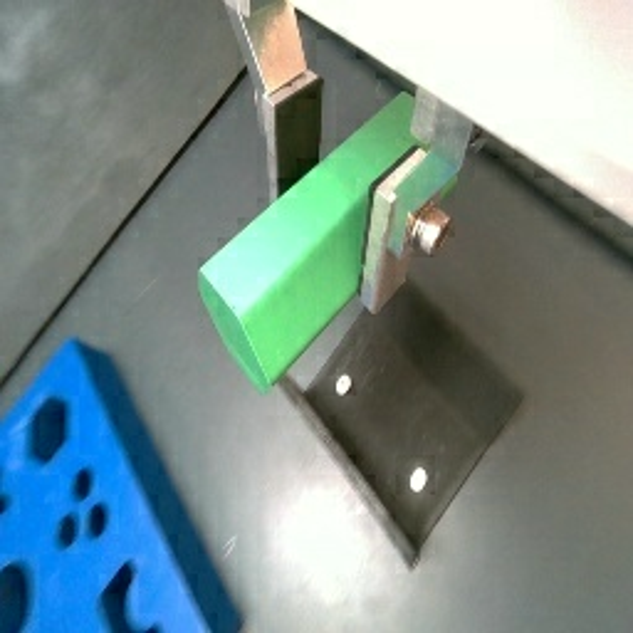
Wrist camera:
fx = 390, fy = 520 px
Find the difference in distance from the camera, the surface at <241, 527> versus the surface at <255, 270>. Measure in cm. Answer in JSON. Answer: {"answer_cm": 17.7}
Find the difference in distance from the camera, the surface at <28, 414> versus the surface at <419, 208>. Measure in cm. Answer in JSON. Answer: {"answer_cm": 21.1}
Find the difference in distance from the camera, the surface at <384, 414> versus the surface at <456, 21>. Measure in cm. Answer in JSON. Answer: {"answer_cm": 22.5}
From the camera, how far is the surface at <250, 473> (cm)? Answer in JSON. Answer: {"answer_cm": 31.5}
how far the surface at <255, 270> from the surface at <241, 527>
Measure in cm. Answer in JSON. Answer: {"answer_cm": 22.6}
The surface at <384, 414> to the surface at <419, 208>, how far (cm)? Answer in JSON. Answer: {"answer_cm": 19.2}
